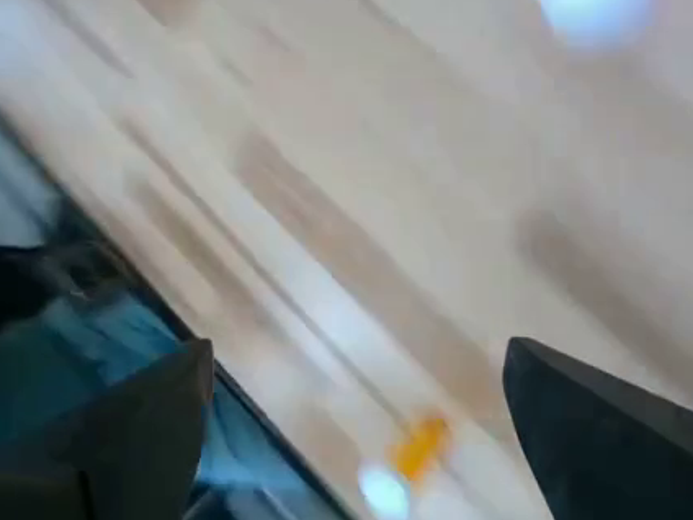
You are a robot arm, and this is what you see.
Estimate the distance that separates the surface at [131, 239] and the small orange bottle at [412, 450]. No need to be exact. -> 27cm
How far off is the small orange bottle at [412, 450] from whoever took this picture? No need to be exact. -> 29cm
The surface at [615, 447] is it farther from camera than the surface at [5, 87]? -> no
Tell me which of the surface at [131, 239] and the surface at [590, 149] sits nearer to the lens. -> the surface at [590, 149]
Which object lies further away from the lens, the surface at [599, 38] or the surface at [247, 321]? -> the surface at [247, 321]
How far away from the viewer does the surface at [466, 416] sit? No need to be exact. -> 30cm
